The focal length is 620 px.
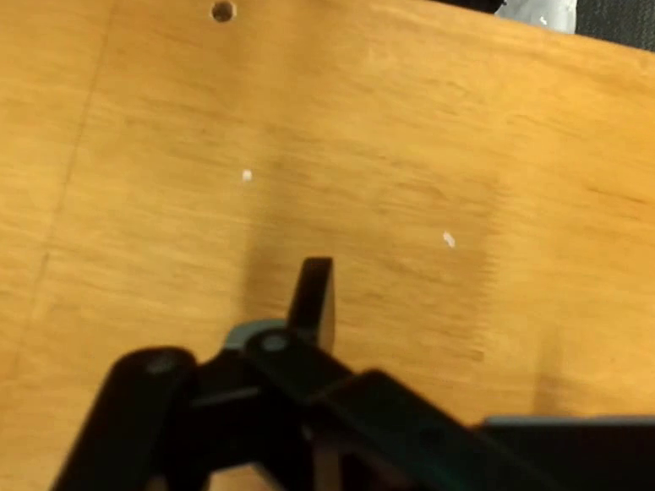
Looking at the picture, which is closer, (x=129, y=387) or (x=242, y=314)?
(x=129, y=387)

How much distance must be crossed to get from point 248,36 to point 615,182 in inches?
6.63

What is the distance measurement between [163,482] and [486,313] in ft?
0.595

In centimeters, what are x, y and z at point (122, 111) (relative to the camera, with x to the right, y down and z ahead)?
(-8.2, -5.4, 26.0)

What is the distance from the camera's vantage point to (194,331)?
0.808ft

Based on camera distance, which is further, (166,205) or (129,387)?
(166,205)

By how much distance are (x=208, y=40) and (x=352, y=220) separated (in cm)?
9.7

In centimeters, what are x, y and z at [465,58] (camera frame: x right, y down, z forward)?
(6.0, -8.2, 26.4)

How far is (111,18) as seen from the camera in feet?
0.874

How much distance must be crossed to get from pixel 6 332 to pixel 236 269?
8.7 centimetres

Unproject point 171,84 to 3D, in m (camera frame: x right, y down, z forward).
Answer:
(-0.063, -0.066, 0.262)

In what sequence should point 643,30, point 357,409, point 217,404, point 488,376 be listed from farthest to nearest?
point 643,30 > point 488,376 > point 217,404 > point 357,409

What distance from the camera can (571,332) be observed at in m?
0.244

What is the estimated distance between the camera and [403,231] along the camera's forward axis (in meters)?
0.252

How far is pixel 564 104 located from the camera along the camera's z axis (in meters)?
0.261

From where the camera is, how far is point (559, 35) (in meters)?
0.267

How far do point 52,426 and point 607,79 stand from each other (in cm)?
26.5

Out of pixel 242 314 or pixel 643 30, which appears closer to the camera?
pixel 242 314

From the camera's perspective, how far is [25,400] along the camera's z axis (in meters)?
0.243

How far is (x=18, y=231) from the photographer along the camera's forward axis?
0.830 ft

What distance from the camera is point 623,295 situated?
0.806 ft

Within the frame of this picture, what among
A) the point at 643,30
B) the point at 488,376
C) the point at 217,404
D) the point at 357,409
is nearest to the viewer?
the point at 357,409

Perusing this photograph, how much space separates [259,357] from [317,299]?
25 millimetres
